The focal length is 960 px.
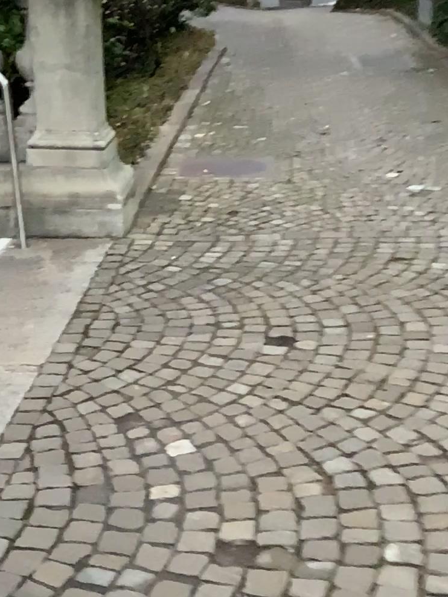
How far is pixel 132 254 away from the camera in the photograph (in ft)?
16.1

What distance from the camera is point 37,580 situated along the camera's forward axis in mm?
2441

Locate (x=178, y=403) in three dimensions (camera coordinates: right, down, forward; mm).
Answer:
(-162, 374, 3385)

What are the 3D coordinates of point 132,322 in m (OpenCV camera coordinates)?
(-0.39, 0.10, 4.09)

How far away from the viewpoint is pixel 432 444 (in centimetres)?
304

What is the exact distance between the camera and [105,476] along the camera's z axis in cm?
293

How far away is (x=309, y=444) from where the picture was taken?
3078mm

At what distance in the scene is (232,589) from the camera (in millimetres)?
2386

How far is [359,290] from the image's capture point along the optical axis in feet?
14.4

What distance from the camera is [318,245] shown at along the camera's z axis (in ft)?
16.4

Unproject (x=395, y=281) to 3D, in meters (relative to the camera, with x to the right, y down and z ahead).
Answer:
(0.81, -0.08, 4.50)

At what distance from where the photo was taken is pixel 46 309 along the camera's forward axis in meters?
4.24
